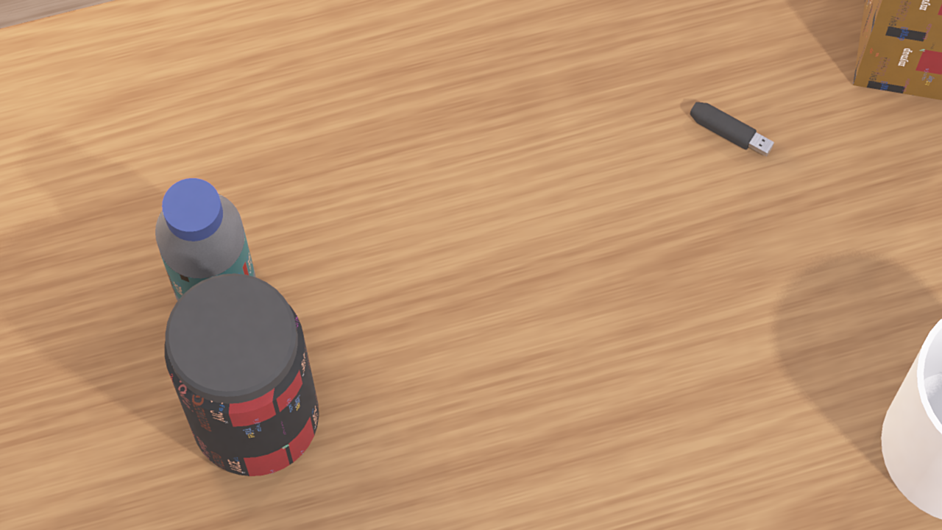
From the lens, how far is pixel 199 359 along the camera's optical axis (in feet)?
3.60

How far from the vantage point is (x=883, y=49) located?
1254mm

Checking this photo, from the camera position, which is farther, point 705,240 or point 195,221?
point 705,240

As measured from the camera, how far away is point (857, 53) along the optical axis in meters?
1.30

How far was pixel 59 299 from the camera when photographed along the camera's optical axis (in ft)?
4.11

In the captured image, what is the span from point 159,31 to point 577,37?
0.24 metres

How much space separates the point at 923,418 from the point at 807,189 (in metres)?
0.20

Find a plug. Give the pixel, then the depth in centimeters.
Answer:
[730, 128], 127.7 centimeters

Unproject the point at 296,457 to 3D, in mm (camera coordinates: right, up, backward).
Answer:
(-94, -104, -1209)

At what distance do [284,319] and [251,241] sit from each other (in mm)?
169

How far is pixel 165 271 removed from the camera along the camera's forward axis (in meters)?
1.26

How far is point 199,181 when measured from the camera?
1.16 meters

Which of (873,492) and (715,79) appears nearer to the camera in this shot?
(873,492)

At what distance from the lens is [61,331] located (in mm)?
1246

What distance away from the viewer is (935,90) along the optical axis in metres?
1.29

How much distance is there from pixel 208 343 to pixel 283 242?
0.17 metres

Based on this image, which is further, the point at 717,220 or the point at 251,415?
the point at 717,220

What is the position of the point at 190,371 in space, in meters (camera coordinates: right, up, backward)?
(-0.136, -0.052, -1.095)
